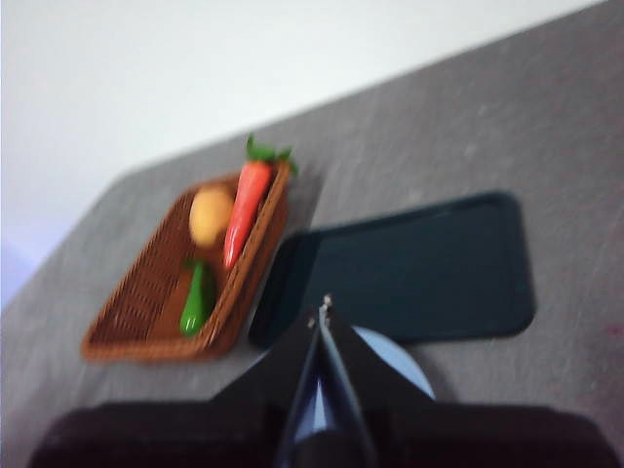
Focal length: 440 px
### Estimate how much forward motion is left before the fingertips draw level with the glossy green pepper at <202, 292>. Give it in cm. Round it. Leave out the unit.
32

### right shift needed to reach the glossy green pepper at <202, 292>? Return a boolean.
false

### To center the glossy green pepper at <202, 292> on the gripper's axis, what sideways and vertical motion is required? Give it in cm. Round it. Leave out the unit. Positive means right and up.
[-13, -17]

